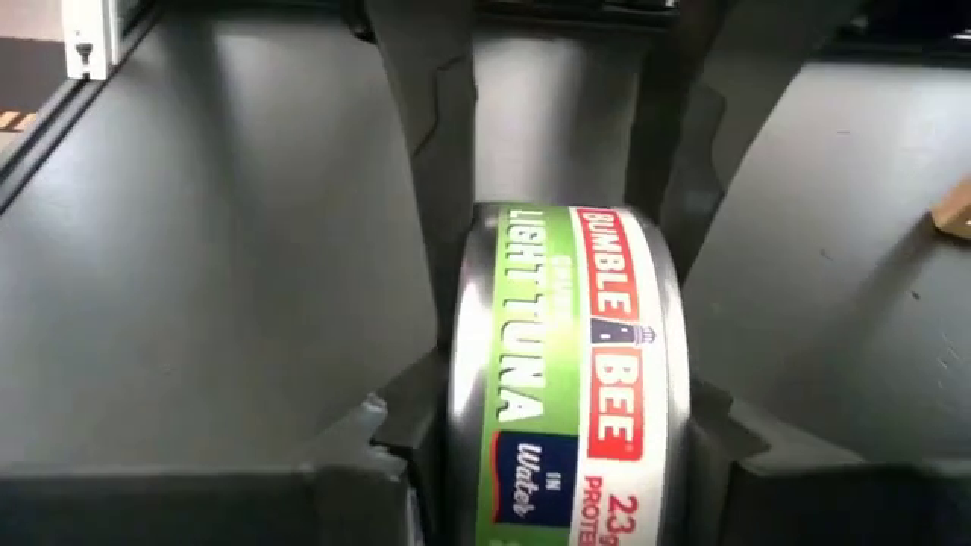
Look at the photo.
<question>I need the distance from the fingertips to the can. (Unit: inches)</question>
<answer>approx. 1.5 inches</answer>
